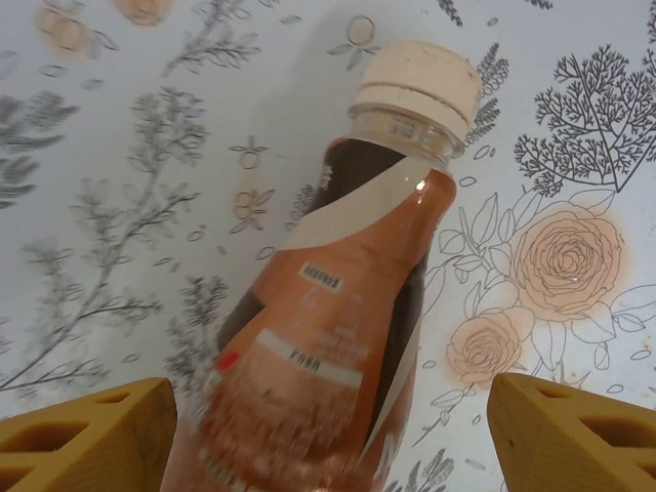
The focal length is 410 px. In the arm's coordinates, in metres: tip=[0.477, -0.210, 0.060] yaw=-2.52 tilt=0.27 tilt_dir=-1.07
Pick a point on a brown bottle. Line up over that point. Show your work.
Brown bottle: pixel (301, 409)
Where the gripper would land: (331, 396)
Gap right in the picture ≈ -0.007 m
Gap up in the picture ≈ 0.001 m
Picture right, in the arm's axes = (cos(yaw), sin(yaw)) = (cos(-2.52), sin(-2.52)) = (-0.813, -0.582)
Picture up, in the arm's axes = (-sin(yaw), cos(yaw)) = (0.582, -0.813)
Move = gap right × picture right + gap up × picture up = -0.007 × (-0.813, -0.582) + 0.001 × (0.582, -0.813) = (0.006, 0.003) m
New position = tip + move = (0.477, -0.210) + (0.006, 0.003) = (0.483, -0.207) m
Distance to move = √(0.006² + 0.003²) = 0.007 m
Already lined up (within 0.02 m)? 0.007 < 0.02, so yes
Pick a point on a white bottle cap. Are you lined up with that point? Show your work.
White bottle cap: pixel (422, 79)
Where the gripper would land: (331, 396)
Gap right in the picture ≈ 0.024 m
Gap up in the picture ≈ 0.073 m
Picture right, in the arm's axes = (cos(yaw), sin(yaw)) = (cos(-2.52), sin(-2.52)) = (-0.813, -0.582)
Picture up, in the arm's axes = (-sin(yaw), cos(yaw)) = (0.582, -0.813)
Move = gap right × picture right + gap up × picture up = 0.024 × (-0.813, -0.582) + 0.073 × (0.582, -0.813) = (0.023, -0.073) m
New position = tip + move = (0.477, -0.210) + (0.023, -0.073) = (0.500, -0.283) m
Distance to move = √(0.023² + (-0.073)²) = 0.077 m
Lined up (within 0.02 m)? 0.077 ≥ 0.02, so no
